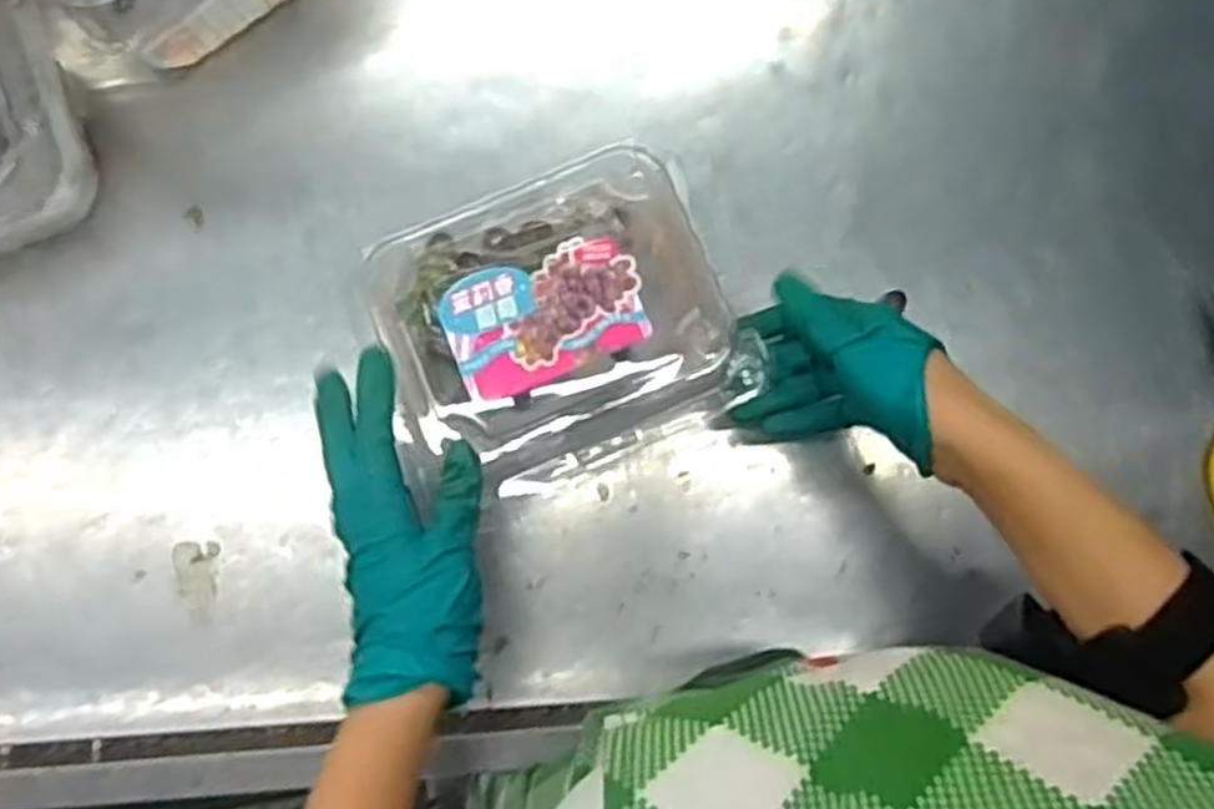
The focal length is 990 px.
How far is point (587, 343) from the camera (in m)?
0.46
